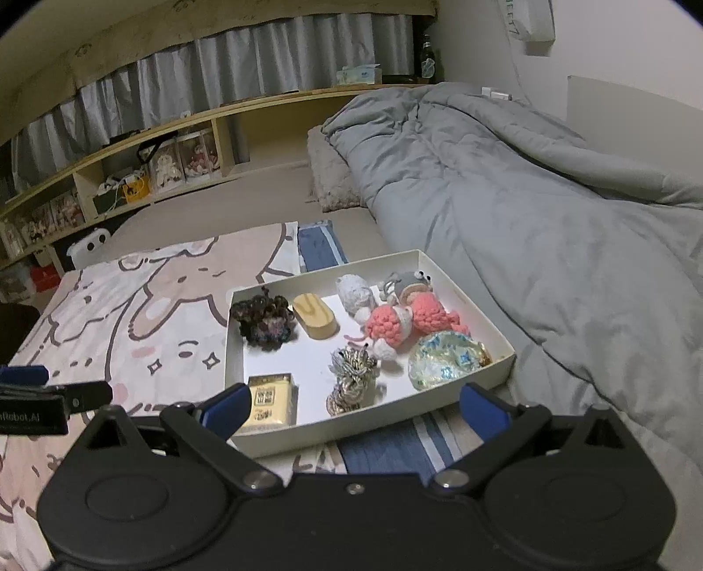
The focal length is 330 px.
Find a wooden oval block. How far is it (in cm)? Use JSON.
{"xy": [316, 318], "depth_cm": 45.5}
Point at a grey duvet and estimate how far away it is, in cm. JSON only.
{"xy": [577, 246], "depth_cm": 33.3}
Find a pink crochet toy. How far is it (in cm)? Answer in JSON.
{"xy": [430, 318], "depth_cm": 41.1}
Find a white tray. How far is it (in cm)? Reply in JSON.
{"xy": [303, 357], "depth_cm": 42.7}
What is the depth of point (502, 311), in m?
0.382
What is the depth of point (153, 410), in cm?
36.5
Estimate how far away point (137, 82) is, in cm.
101.0
